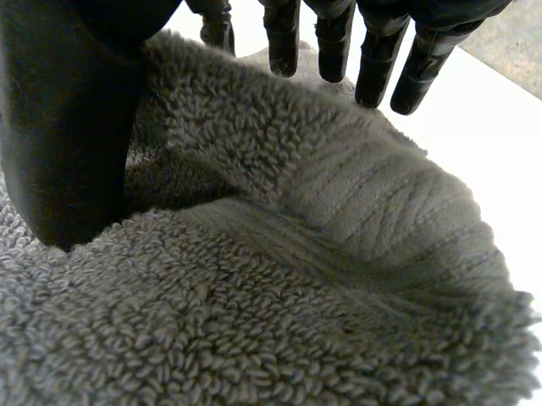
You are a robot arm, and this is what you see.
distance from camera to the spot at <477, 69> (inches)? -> 22.1 inches.
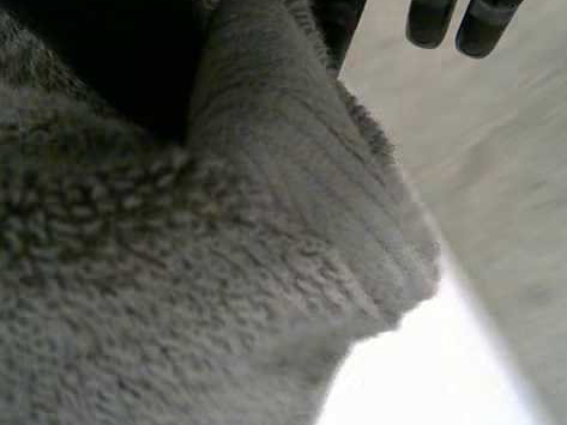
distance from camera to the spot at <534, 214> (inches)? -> 23.0 inches.
